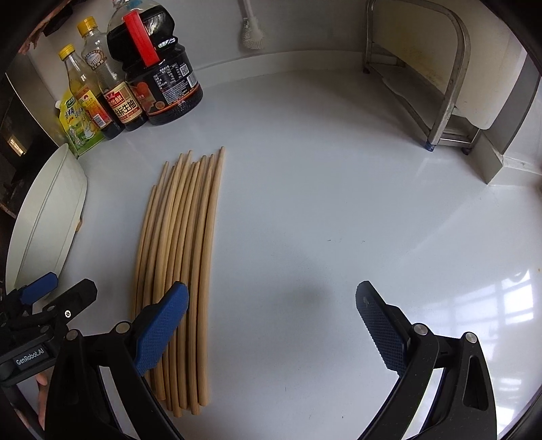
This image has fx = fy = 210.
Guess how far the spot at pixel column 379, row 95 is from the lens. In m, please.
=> 0.226 m
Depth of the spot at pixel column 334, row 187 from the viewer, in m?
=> 0.169 m
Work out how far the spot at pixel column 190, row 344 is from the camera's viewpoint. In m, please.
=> 0.126 m
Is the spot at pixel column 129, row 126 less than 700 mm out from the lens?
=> yep
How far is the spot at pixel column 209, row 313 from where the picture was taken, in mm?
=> 140 mm
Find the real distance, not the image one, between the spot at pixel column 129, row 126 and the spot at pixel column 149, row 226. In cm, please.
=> 25.4 cm
